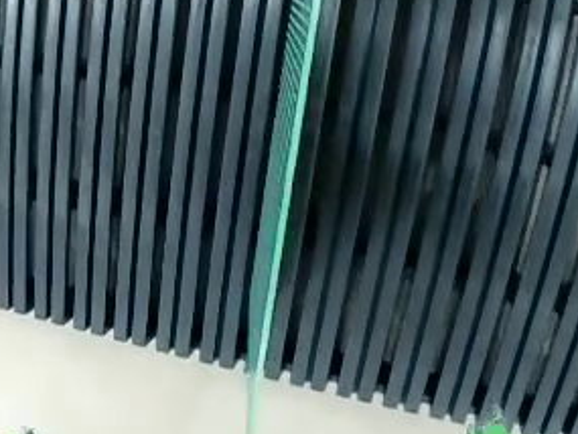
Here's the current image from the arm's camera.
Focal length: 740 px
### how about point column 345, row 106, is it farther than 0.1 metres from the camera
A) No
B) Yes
B

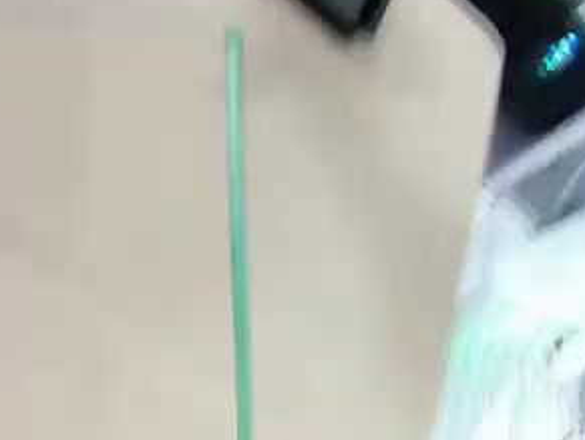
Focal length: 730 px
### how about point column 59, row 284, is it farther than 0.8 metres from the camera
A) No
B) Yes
A

